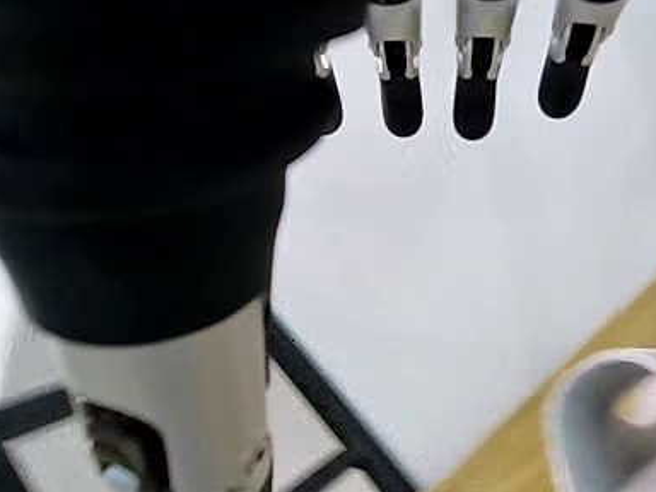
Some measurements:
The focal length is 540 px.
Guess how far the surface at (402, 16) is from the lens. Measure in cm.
13.3 centimeters
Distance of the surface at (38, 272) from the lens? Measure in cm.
5.8 centimeters
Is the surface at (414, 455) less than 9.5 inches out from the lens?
no
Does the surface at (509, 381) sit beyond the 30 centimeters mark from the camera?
yes
